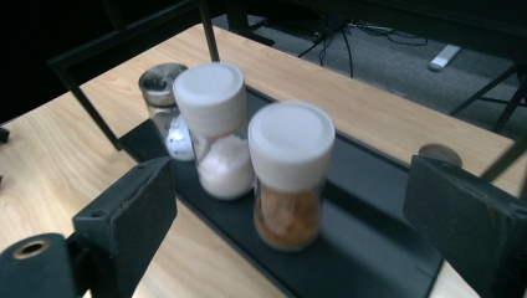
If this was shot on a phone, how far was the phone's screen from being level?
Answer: 41 degrees
